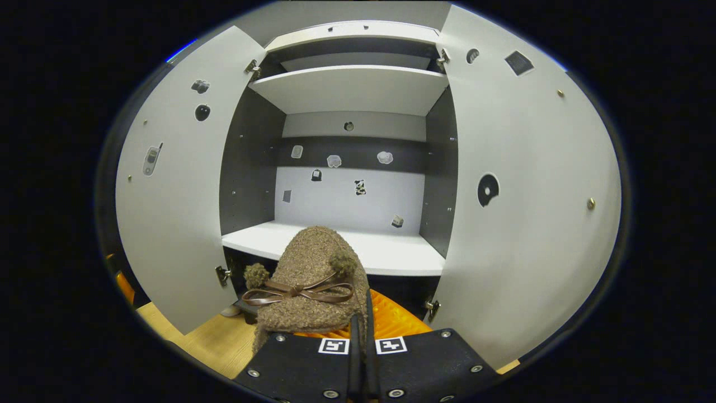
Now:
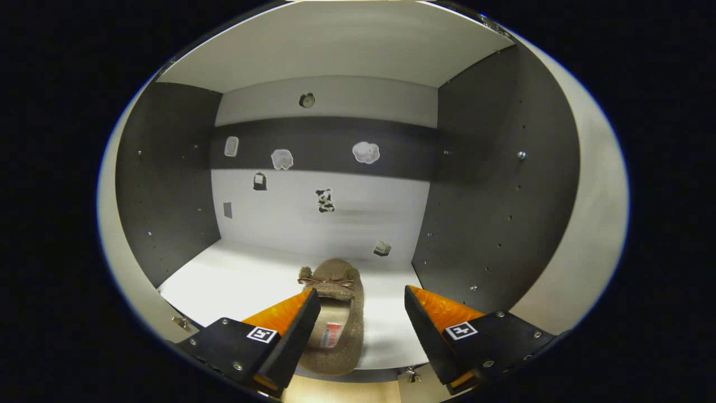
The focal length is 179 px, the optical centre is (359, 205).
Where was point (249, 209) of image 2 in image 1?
[305, 194]
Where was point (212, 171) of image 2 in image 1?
[278, 168]
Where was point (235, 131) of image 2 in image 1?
[300, 142]
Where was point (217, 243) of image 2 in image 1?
[273, 221]
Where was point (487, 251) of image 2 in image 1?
[451, 187]
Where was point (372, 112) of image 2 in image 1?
[387, 134]
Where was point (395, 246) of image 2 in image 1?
[406, 219]
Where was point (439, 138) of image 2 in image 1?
[427, 147]
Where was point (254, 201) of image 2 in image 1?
[310, 189]
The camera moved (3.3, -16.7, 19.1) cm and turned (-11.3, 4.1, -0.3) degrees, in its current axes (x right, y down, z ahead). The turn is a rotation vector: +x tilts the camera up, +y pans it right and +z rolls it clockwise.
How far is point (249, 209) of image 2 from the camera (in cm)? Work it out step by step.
Match in image 1: (305, 194)
Lens distortion: too large to triangulate
Estimated depth ≈ 35.9 cm
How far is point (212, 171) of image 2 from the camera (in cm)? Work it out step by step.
Match in image 1: (278, 168)
Lens distortion: too large to triangulate
Estimated depth ≈ 32.3 cm
